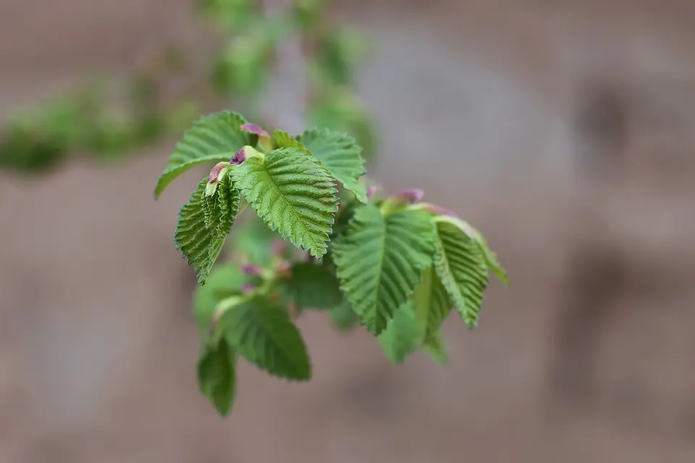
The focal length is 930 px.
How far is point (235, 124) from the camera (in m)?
0.241
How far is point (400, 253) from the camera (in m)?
0.235
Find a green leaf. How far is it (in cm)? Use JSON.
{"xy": [382, 261], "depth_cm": 23.6}
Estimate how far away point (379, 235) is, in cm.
24.2
